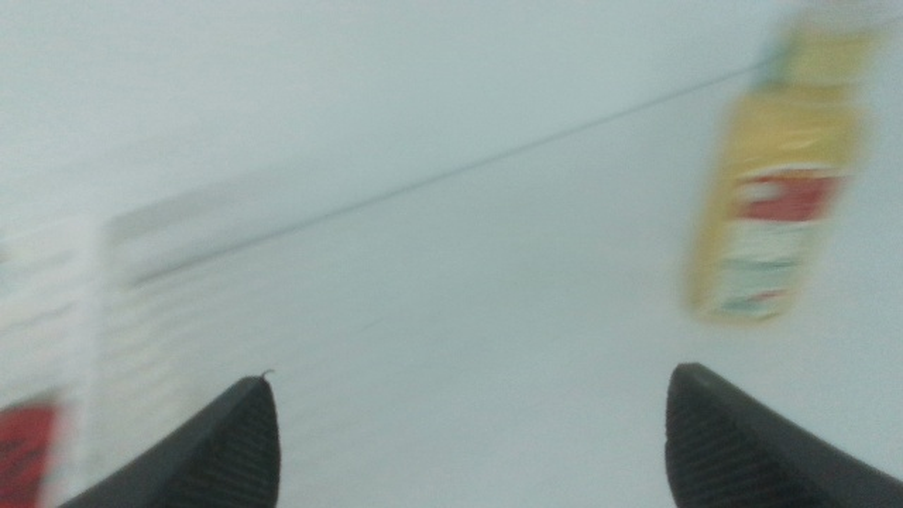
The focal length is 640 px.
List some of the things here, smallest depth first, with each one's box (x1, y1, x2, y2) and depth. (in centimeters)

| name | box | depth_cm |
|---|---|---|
| yellow bottle | [690, 0, 879, 322] | 29.8 |
| red object | [739, 175, 840, 222] | 31.2 |

